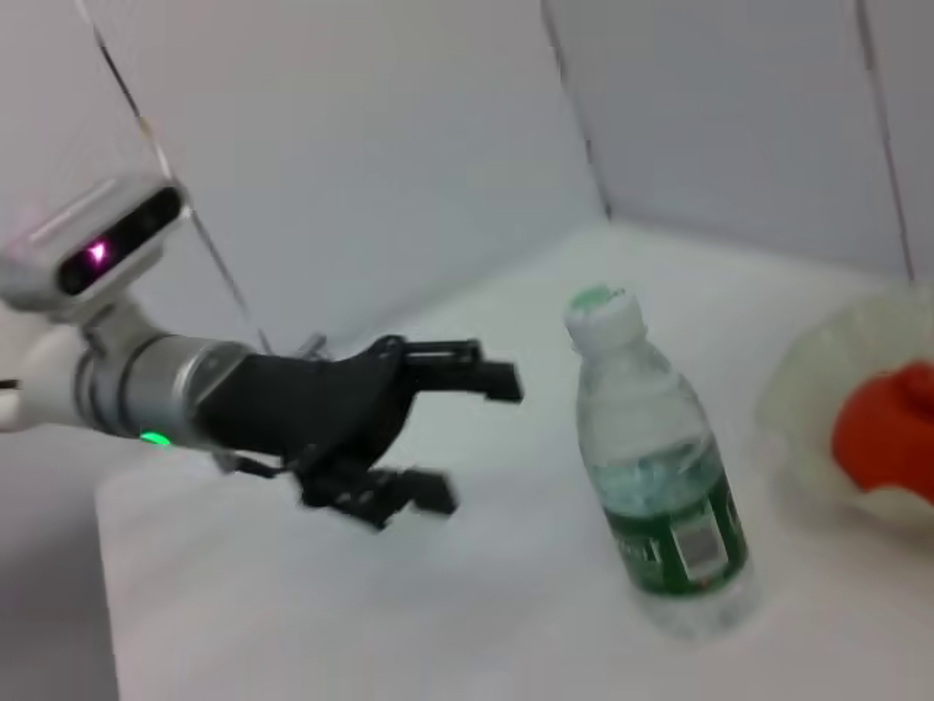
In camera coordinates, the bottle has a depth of 0.38 metres.
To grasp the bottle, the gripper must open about 0.06 metres.
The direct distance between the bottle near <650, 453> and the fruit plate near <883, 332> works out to 0.21 metres.
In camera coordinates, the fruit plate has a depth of 0.51 metres.
